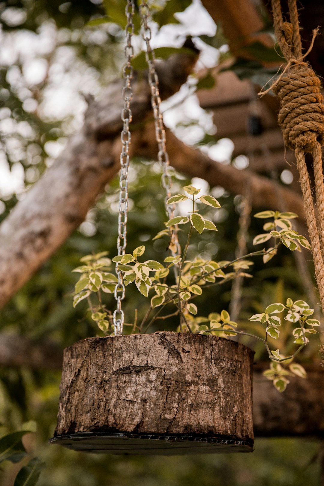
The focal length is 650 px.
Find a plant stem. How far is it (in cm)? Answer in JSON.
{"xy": [180, 273], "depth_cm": 69.2}
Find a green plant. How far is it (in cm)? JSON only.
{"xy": [199, 281], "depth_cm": 78.3}
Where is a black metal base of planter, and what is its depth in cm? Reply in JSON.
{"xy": [148, 443], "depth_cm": 64.2}
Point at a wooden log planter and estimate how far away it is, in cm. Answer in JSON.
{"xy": [156, 394], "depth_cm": 61.6}
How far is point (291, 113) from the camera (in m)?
0.67
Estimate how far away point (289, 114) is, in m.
0.68
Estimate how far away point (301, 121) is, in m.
0.66
